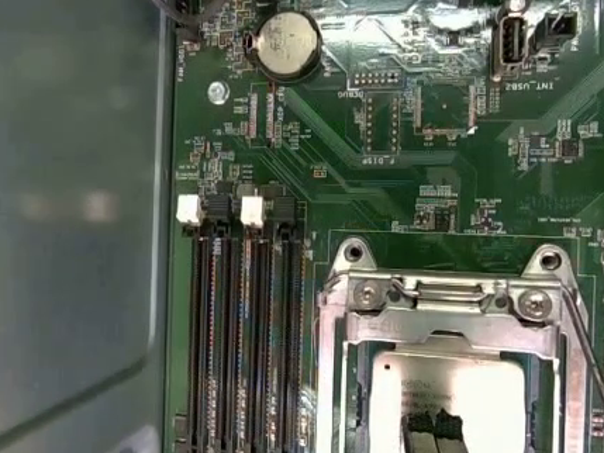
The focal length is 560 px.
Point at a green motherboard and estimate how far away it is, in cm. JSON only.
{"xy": [416, 155], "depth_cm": 16.5}
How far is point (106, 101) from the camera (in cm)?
15.4
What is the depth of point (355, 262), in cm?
17.0
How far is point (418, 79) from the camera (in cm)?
16.5
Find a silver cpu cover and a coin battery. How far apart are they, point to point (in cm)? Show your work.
Silver cpu cover: pixel (444, 297), depth ≈ 15.7 cm
Coin battery: pixel (285, 45), depth ≈ 17.2 cm
Offset across the image ≈ 8.7 cm
Depth offset = 17.2 - 15.7 = 1.5 cm
Distance = √(offset across the image² + depth offset²) = √(8.7² + 1.5²) = 8.8 cm
